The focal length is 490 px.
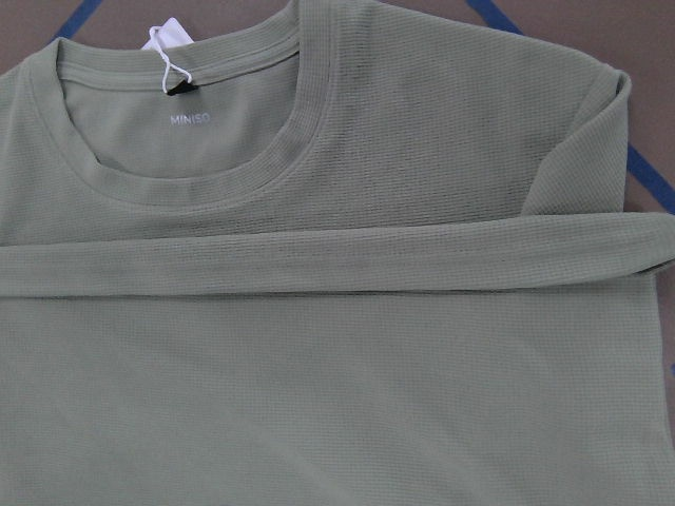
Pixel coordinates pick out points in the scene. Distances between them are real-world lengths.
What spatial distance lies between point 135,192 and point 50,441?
181mm

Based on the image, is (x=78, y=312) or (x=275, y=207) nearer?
(x=275, y=207)

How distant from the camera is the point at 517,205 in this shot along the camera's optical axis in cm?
27.3

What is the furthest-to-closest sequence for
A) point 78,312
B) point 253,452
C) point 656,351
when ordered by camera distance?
point 78,312 → point 253,452 → point 656,351

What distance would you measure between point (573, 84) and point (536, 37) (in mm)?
33

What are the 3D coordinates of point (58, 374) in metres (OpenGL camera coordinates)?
(-0.188, -0.083, -0.326)

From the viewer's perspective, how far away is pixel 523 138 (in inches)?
10.66

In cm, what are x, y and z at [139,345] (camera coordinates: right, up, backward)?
(-12.8, -6.1, -31.5)

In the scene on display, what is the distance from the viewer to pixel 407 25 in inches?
10.94

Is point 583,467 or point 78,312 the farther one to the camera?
point 78,312

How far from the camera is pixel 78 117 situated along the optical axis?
0.31 m

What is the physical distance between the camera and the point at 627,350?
26.6 centimetres

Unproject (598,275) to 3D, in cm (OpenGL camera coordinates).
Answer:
(13.8, -1.3, -25.9)

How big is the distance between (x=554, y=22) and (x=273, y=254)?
0.20 metres

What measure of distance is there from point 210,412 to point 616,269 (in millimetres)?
249

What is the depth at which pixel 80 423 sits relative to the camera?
1.065 feet

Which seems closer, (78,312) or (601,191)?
(601,191)

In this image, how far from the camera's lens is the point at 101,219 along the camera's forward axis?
31.2cm

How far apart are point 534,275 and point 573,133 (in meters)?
0.08

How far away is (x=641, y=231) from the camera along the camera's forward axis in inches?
9.90

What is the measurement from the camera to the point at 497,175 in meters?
0.27

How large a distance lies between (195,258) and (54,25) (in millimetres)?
175

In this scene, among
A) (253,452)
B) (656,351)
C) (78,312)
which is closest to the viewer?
(656,351)
